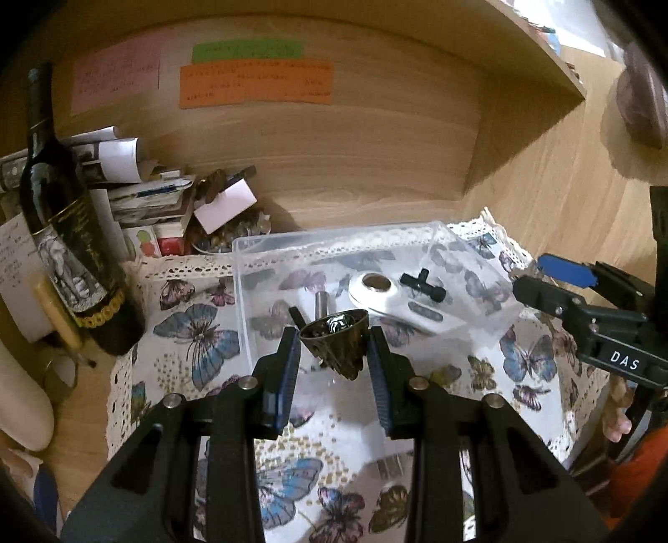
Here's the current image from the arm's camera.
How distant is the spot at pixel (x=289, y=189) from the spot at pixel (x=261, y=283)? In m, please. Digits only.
0.156

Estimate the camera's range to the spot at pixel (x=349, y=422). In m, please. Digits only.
0.177

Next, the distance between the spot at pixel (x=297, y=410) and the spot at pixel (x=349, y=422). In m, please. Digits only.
0.043

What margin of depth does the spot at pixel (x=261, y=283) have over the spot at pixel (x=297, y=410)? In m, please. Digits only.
0.115

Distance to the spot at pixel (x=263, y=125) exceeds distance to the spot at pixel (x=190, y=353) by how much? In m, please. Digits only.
0.092

